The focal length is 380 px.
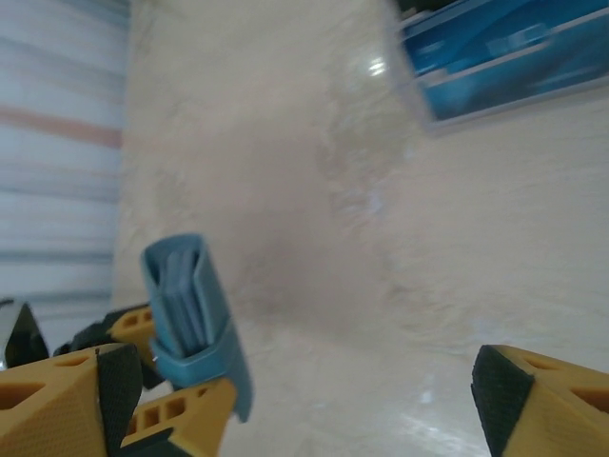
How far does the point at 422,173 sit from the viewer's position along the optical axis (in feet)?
0.817

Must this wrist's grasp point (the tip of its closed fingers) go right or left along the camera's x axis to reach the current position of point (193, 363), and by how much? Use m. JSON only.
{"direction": "left", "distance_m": 0.056}

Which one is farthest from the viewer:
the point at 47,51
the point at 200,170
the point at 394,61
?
the point at 47,51

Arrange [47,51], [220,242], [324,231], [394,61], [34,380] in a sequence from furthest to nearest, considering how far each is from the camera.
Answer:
1. [47,51]
2. [220,242]
3. [324,231]
4. [394,61]
5. [34,380]

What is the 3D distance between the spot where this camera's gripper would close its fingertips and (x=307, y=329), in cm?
22.7

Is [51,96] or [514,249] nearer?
[514,249]

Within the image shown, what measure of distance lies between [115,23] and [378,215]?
70.2 centimetres

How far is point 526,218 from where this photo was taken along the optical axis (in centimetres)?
20.3

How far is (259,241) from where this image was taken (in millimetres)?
367

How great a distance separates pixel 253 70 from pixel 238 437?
0.376 meters

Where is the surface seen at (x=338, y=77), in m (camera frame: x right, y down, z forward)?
(0.030, -0.122, 0.307)

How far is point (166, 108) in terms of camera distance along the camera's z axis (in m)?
0.539

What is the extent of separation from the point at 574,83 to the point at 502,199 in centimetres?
6.6

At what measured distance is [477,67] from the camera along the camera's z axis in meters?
0.196

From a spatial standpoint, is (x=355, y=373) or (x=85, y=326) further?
(x=85, y=326)

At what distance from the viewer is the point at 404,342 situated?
0.250 m

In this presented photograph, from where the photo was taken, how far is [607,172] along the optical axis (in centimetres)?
18.0

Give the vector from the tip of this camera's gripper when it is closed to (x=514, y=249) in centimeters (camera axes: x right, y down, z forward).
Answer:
(11.7, -2.1, 11.3)

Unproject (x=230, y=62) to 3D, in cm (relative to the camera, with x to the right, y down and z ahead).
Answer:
(-8.1, -18.6, 42.5)

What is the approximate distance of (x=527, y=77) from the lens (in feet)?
0.623

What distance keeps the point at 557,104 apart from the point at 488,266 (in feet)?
0.306

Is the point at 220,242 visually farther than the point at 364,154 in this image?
Yes

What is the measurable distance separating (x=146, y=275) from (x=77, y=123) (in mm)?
608

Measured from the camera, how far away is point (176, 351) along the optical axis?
0.191 m

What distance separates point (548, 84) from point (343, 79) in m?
0.153

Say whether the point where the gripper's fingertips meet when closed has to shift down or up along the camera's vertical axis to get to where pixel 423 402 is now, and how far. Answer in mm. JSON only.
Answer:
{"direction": "down", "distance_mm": 79}

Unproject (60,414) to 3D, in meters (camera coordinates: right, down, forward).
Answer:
(-0.043, 0.034, 0.067)
